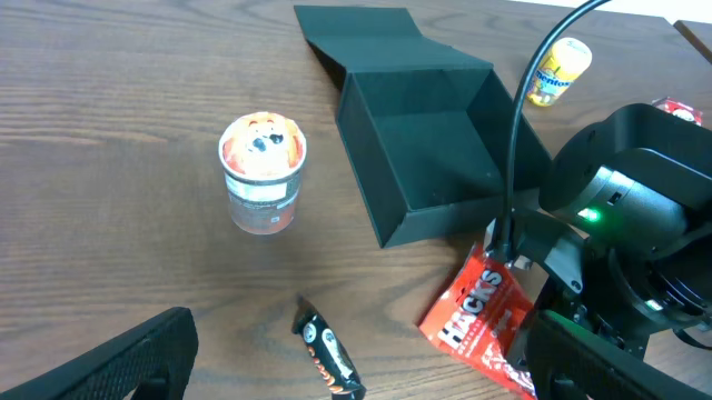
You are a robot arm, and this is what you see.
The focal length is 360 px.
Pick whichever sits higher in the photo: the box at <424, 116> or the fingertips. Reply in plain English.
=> The box at <424, 116> is higher in the photo.
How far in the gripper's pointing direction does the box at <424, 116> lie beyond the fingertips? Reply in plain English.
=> Ignoring sideways offset, the box at <424, 116> is ahead of the fingertips along the gripper's pointing direction by 42.5 centimeters.
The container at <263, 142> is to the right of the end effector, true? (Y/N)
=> N.
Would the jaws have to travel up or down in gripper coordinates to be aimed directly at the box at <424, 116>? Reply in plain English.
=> For pointing at the box at <424, 116>, the required vertical shift in the gripper's own frame is down.
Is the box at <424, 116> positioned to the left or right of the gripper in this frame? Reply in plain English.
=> The box at <424, 116> lies to the gripper's right.
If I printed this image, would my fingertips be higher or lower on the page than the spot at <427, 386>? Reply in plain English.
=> In the image, the fingertips appear higher than the spot at <427, 386>.
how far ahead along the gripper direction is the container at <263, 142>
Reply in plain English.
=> The fingertips would draw even with the container at <263, 142> after a forward move of 22.1 centimeters.
